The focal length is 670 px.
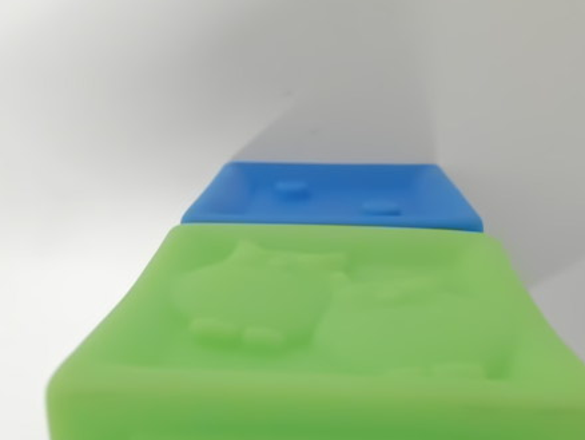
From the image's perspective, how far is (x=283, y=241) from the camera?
0.098 meters

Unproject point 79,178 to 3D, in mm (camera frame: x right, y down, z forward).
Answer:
(-52, -10, 169)

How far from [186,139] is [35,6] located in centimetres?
4.4

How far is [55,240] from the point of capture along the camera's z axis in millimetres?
174

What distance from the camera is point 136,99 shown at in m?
0.163

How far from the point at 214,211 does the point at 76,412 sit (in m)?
0.057

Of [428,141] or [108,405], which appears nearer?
[108,405]

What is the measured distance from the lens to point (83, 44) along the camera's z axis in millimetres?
161

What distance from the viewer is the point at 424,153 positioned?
0.162 meters

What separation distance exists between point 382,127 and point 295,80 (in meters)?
0.023

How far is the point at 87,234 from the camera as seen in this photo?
173mm

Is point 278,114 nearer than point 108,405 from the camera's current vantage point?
No

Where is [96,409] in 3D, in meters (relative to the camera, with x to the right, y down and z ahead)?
(-0.020, 0.019, 0.069)

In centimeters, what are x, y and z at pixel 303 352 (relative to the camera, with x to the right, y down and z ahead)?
(0.1, 1.5, 7.5)

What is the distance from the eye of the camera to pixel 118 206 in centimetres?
17.1

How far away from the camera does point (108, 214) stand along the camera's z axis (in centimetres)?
17.1

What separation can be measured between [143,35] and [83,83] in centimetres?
1.8

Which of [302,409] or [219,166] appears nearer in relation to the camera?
[302,409]

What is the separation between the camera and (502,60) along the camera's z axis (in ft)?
0.509

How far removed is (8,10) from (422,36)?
94mm

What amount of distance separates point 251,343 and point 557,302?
11.9 centimetres
